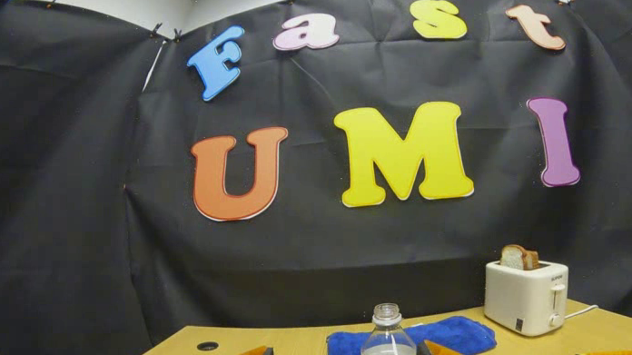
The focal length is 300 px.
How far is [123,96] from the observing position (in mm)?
795

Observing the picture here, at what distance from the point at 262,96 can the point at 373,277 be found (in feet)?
2.044

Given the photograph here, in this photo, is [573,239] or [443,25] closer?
[573,239]

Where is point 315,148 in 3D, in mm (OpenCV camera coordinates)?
(-2, -81, 700)

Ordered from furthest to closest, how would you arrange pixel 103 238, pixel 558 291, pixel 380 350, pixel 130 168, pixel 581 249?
pixel 130 168 > pixel 103 238 > pixel 581 249 > pixel 558 291 > pixel 380 350

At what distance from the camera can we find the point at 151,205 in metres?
0.726

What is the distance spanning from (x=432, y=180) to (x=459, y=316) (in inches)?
13.91

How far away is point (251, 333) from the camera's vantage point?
1.857 ft

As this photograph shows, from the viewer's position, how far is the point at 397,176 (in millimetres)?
637

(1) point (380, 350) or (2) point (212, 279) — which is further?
(2) point (212, 279)

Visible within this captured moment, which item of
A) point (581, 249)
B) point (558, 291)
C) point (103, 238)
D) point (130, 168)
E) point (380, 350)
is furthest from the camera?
point (130, 168)

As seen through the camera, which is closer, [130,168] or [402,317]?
[402,317]

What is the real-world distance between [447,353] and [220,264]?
0.646 meters

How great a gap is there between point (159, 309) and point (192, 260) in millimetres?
225

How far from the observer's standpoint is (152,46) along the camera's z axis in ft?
3.051

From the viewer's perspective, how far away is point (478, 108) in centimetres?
64.4

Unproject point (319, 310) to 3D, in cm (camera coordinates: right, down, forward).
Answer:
(0.3, 34.7, 60.2)

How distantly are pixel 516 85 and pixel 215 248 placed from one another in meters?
0.952

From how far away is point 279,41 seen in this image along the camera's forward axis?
837 millimetres

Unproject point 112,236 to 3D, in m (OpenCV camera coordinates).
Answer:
(-0.585, 0.154, 0.655)

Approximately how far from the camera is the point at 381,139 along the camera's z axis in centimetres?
66.6

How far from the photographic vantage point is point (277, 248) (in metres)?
0.640

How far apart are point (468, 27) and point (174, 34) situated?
112.5 cm
